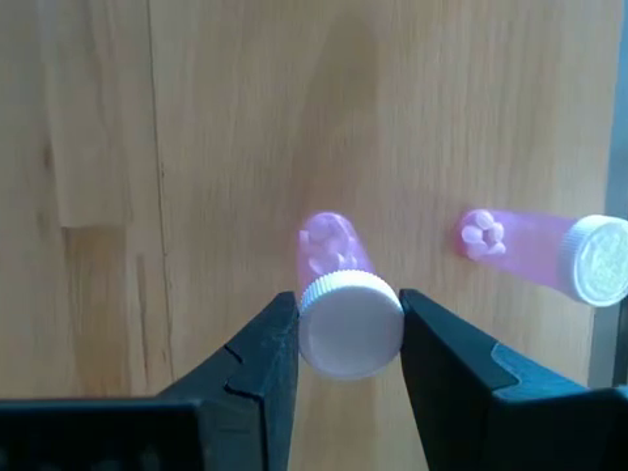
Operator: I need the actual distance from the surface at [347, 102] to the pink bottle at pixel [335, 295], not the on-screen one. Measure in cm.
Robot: 9.0 cm
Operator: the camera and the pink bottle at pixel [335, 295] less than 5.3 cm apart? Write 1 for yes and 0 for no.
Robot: 0
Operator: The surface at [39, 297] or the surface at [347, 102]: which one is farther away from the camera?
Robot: the surface at [39, 297]
